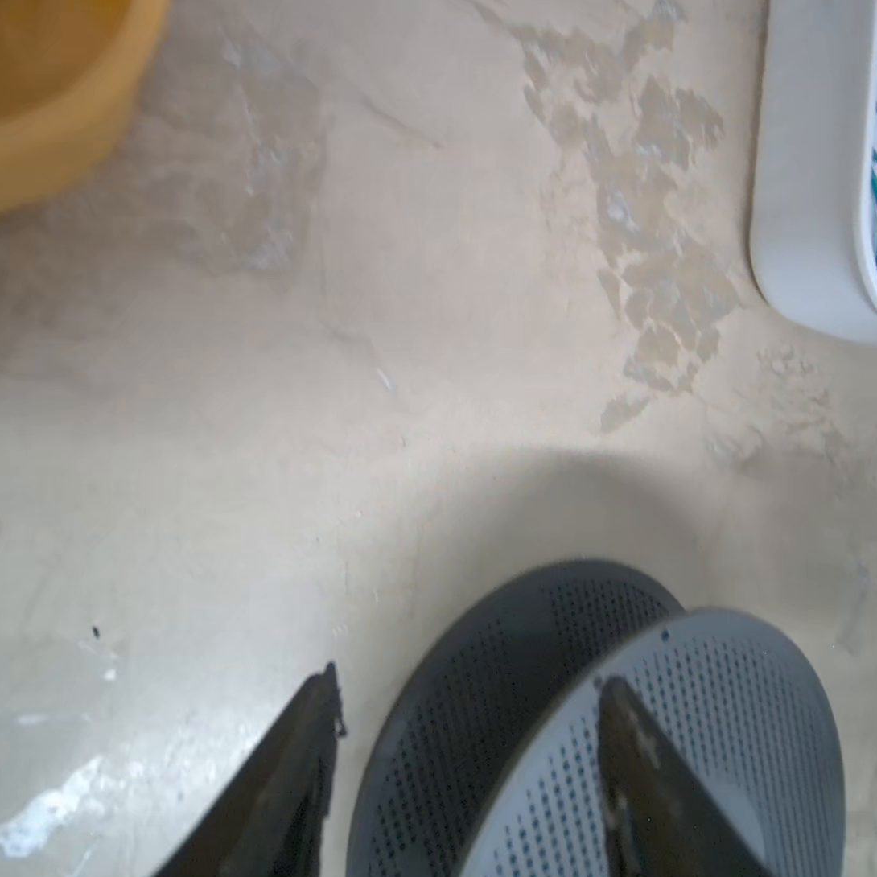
Suppose the picture is mirrored top-to-bottom. Is the black perforated spool @ (x=512, y=653) then to the right or left of the grey perforated spool @ (x=726, y=684)? left
If a caption for this image read 'the grey perforated spool @ (x=726, y=684) is on the right, the black perforated spool @ (x=512, y=653) is on the left', would the caption contain an error? no
Compared with the spot now at the image centre, does the white bin @ (x=833, y=30) slip out of the picture later or earlier when the camera turns right? later
